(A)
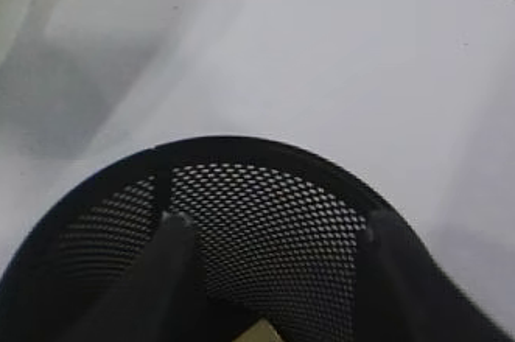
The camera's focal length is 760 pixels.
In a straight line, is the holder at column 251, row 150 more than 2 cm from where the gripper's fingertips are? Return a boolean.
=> True
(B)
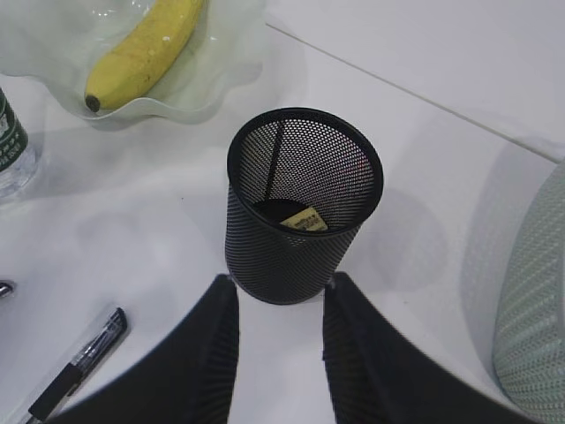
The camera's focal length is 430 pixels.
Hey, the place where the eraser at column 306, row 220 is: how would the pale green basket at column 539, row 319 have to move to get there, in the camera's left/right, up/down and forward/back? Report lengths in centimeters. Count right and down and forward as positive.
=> -11.9, -4.8, 7.6
